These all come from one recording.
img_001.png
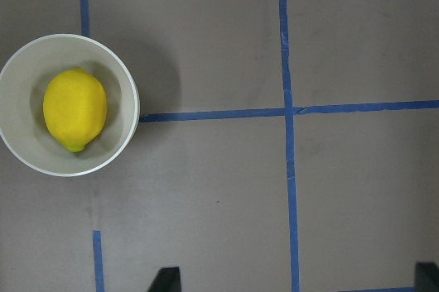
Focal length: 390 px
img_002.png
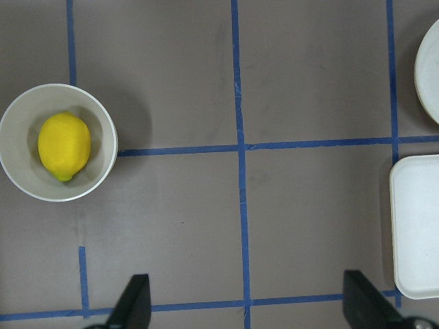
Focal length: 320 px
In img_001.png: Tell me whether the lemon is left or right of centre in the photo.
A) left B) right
A
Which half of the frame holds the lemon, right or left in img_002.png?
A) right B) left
B
